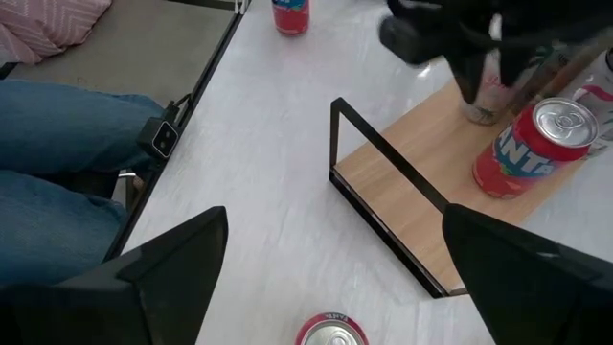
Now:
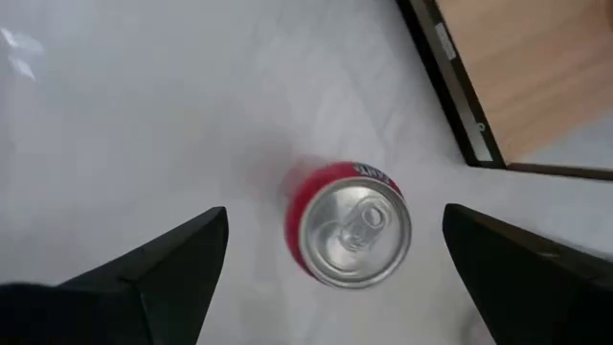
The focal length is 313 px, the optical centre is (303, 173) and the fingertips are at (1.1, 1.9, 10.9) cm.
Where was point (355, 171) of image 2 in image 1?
[326, 317]
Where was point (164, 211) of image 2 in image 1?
out of view
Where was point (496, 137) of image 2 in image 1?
[433, 275]
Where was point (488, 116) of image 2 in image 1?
[423, 261]
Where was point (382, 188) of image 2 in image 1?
[342, 324]
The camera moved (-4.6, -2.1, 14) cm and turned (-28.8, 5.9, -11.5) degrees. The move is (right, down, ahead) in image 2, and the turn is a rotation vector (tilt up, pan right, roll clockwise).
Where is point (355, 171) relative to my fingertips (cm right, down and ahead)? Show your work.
Same point in image 1: (326, 317)
Lens distortion: small
With the camera's turn undone = (326, 317) rotated by (28.8, -5.9, 11.5) degrees = (281, 150)
Disparity in x = 281 − 355 = -74 px
Pixels from centre = 281 − 303 = -22 px
Depth = (focal length × move right − pixels from centre × move ahead) / disparity = (313 × (-4.6) − (-22) × 14) / (-74) = (-1439.8 − (-308)) / (-74) = -1131.8 / (-74) = 15.3 cm
Right of the camera = (x − centre x) × depth / focal length = (355 − 303) × 15.3 / 313 = 2.5 cm
Down from the camera = (y − centre y) × depth / focal length = (171 − 173) × 15.3 / 313 = -0.1 cm
From the fingertips = (right, down, depth) − fingertips = (2.5, -0.1, 15.3) − (1.1, 1.9, 10.9) = (1.4, -2.0, 4.4) cm
If I closed now, would that point be between the fingertips? no
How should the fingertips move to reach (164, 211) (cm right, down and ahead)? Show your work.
Same point in image 1: out of view, so can't triangulate
Estimated depth ≈ 25.3 cm
Right of the camera = (x − centre x) × depth / focal length = (164 − 303) × 25.3 / 313 = -11.2 cm
Down from the camera = (y − centre y) × depth / focal length = (211 − 173) × 25.3 / 313 = 3.1 cm
From the fingertips = (right, down, depth) − fingertips = (-11.2, 3.1, 25.3) − (1.1, 1.9, 10.9) = (-12.3, 1.2, 14.4) cm
If I closed now, would that point be between the fingertips? no
